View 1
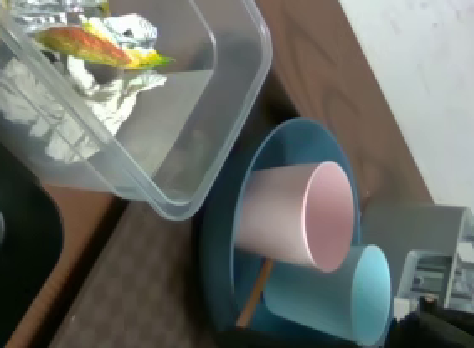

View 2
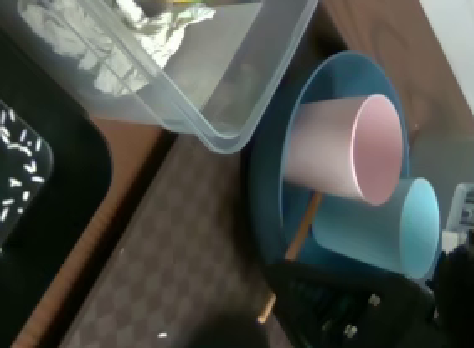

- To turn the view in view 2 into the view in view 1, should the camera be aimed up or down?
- Up.
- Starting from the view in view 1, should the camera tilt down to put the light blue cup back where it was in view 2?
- Yes.
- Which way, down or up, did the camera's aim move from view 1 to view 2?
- Down.
